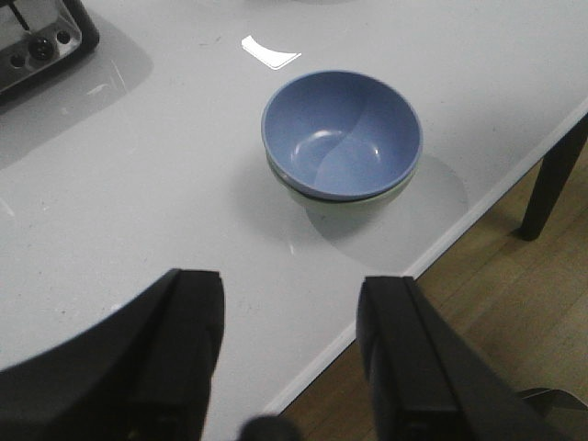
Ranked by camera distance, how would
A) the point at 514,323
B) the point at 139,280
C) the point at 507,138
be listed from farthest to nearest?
1. the point at 514,323
2. the point at 507,138
3. the point at 139,280

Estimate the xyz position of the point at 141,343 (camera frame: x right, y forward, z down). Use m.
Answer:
(-0.029, 0.085, 0.027)

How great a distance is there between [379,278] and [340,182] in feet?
0.967

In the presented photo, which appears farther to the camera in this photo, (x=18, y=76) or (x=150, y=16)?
(x=150, y=16)

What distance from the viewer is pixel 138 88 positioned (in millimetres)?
549

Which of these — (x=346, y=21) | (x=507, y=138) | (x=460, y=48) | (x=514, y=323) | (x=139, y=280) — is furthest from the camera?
(x=514, y=323)

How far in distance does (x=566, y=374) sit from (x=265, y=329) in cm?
92.8

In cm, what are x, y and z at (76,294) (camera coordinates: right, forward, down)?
(-18.8, 39.2, 8.2)

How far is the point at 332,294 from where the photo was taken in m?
0.365

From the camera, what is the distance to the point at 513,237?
3.912ft

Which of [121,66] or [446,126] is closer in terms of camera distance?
[446,126]

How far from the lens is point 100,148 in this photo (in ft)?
1.627

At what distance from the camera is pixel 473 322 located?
1.079m

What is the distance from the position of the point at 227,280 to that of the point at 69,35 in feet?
1.259

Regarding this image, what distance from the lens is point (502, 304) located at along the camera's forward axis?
1095 mm

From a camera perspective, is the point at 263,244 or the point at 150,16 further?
the point at 150,16

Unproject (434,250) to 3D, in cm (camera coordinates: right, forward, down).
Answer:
(11.7, 38.0, 4.2)

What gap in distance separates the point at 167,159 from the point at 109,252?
0.373ft

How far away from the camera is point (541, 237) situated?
1182 millimetres

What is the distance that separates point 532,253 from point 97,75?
3.537 feet

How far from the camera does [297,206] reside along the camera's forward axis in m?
0.419

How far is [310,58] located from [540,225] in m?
0.861

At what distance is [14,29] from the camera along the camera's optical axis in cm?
51.3
